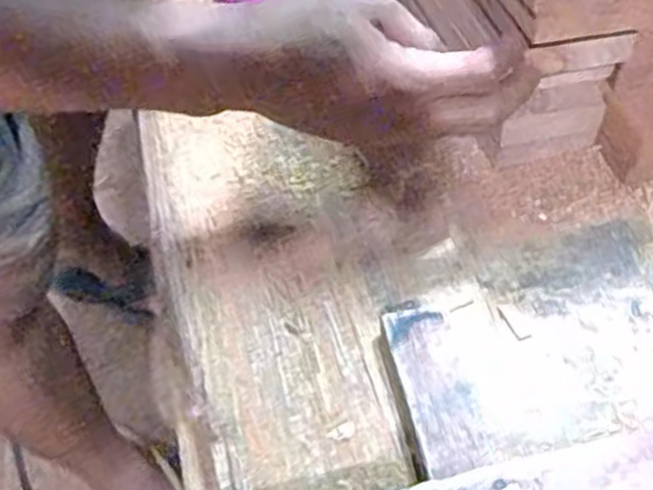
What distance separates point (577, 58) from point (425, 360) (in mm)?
192

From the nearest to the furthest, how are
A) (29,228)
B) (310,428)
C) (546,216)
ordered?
1. (310,428)
2. (546,216)
3. (29,228)

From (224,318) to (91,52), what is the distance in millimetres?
153

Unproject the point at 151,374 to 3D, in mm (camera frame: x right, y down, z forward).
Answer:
(-227, 176, 1166)

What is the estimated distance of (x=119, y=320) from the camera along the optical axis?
1177 millimetres

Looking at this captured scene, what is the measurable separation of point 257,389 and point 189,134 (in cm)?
20.3

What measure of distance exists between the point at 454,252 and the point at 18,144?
33.4 cm

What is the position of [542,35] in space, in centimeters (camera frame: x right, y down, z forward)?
(11.0, -10.6, 38.8)

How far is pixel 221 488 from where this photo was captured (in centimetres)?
39.4

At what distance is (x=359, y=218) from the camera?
19.33 inches

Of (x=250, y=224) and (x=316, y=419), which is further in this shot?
(x=250, y=224)

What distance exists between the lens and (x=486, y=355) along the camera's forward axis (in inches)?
16.56

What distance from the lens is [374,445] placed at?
15.56 inches

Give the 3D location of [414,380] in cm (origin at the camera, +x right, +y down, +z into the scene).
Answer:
(4.5, 6.7, 39.5)

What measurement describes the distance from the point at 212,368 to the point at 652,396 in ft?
0.748

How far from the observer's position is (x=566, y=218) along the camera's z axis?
480mm

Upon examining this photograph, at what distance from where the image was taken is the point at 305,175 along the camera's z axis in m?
0.520

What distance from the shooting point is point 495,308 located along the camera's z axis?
440mm

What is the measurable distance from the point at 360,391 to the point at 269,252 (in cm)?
10.8

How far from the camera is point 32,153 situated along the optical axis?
629 millimetres

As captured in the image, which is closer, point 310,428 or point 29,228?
point 310,428

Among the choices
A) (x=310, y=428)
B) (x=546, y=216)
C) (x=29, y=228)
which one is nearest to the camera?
(x=310, y=428)

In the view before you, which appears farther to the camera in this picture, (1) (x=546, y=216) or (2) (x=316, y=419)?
(1) (x=546, y=216)
